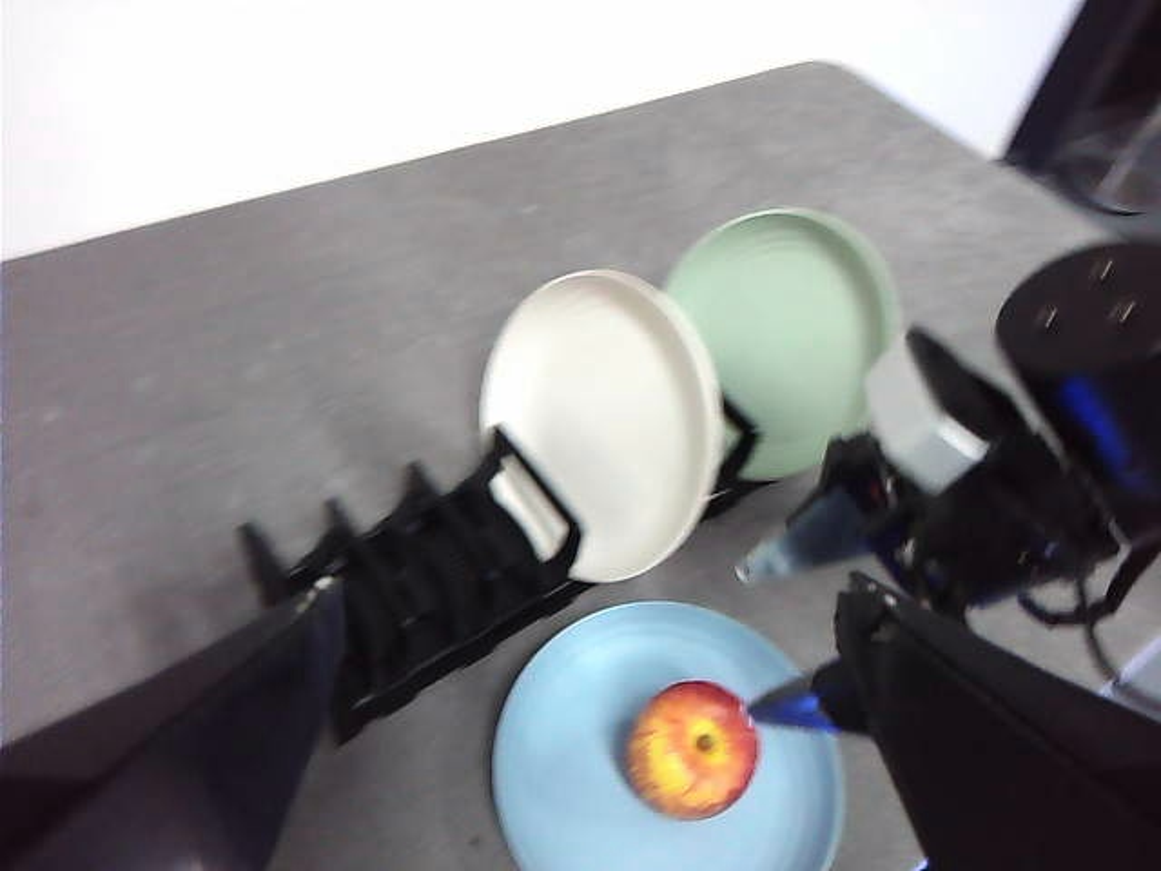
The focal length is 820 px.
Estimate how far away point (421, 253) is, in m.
0.815
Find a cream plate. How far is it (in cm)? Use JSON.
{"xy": [599, 418], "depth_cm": 56.8}
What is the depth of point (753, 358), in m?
0.645
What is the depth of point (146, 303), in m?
0.723
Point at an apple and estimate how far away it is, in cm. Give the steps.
Location: (690, 748)
Edge pixels: (662, 811), (724, 688)
Span in the image = √((724 − 662)² + (811 − 688)²) = 138 px
Physical span ≈ 7.4 cm
Depth = focal length × physical span ÷ span in the image = 820 × 7.4 ÷ 138 = 44.0 cm
